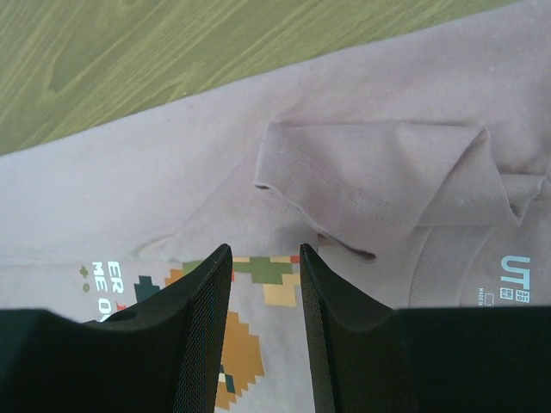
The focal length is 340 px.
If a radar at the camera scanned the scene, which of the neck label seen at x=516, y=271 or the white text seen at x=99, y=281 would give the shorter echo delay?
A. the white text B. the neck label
B

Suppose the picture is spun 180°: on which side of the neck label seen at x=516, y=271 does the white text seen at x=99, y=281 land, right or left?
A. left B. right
B

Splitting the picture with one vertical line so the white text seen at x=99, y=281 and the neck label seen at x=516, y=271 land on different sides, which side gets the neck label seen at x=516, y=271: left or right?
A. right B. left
A

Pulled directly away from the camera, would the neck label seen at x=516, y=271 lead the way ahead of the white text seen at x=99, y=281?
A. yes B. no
B

